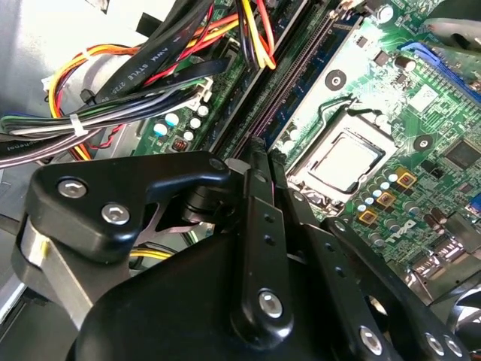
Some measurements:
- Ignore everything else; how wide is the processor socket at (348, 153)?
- My estimate is 2.2in.
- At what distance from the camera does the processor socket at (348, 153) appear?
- It's 7.3in away.
